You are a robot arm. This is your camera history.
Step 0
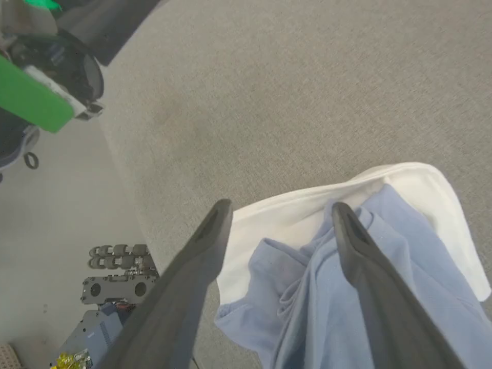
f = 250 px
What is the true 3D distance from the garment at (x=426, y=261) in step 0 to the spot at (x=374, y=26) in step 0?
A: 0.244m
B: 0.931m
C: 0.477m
A
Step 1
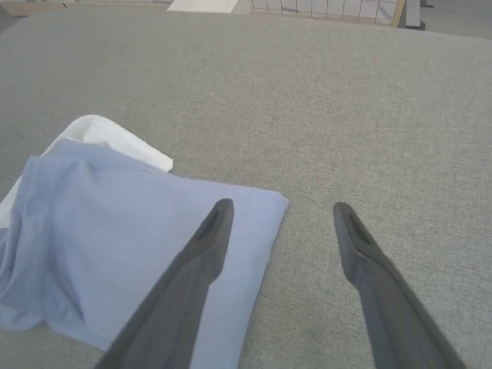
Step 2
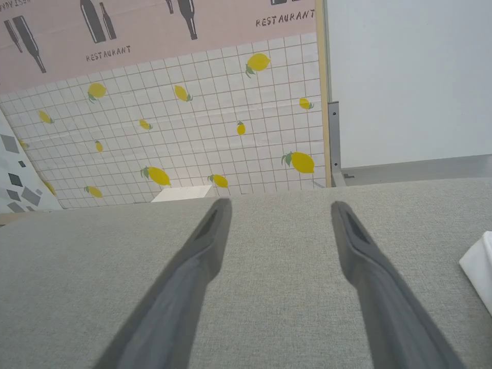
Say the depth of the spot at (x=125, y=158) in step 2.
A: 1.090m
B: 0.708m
A
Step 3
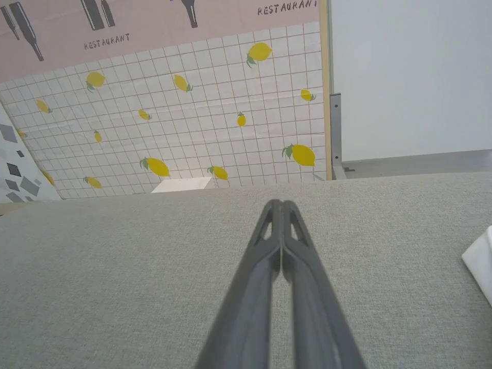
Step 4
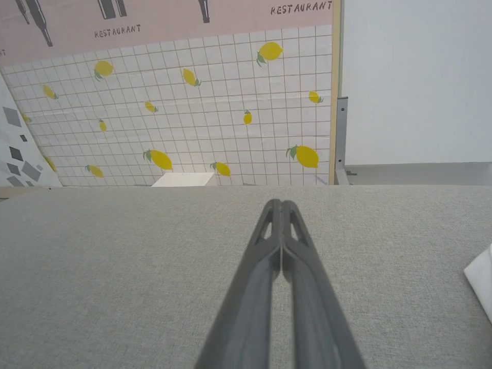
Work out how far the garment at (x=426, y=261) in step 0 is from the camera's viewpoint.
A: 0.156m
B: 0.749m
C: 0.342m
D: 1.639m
A
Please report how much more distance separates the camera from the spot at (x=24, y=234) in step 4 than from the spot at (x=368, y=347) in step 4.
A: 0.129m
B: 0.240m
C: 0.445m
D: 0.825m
B
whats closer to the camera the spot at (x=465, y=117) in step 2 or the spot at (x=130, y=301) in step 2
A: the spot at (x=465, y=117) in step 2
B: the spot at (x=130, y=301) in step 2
B
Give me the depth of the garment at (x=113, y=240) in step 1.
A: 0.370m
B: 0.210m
B
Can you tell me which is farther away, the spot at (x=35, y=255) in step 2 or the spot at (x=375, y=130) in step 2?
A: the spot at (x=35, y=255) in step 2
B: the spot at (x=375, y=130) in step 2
B
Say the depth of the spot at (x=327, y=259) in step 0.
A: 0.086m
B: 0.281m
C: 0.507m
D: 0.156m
D
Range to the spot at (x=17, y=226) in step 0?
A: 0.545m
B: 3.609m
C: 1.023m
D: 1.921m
C
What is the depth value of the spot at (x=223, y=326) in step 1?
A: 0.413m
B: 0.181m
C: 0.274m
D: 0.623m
B
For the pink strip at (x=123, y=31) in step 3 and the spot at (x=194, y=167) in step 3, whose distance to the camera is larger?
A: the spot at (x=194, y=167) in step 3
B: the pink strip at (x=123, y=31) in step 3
A
